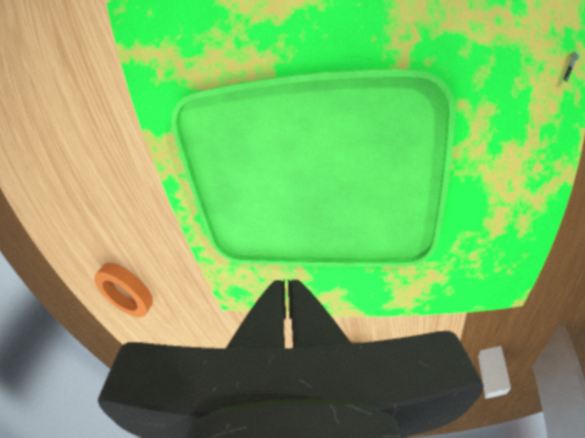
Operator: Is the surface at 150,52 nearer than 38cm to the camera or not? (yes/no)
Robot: Yes.
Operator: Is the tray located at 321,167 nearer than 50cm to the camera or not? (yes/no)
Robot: Yes.
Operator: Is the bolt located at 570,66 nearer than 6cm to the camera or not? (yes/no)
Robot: No.
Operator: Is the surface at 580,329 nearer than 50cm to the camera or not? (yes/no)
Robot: No.
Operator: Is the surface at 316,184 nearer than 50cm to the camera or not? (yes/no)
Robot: Yes.
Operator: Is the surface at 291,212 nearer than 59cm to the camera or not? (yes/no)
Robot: Yes.
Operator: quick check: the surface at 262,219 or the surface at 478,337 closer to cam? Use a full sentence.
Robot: In the depth comparison of the surface at 262,219 and the surface at 478,337, the closer one is the surface at 262,219.
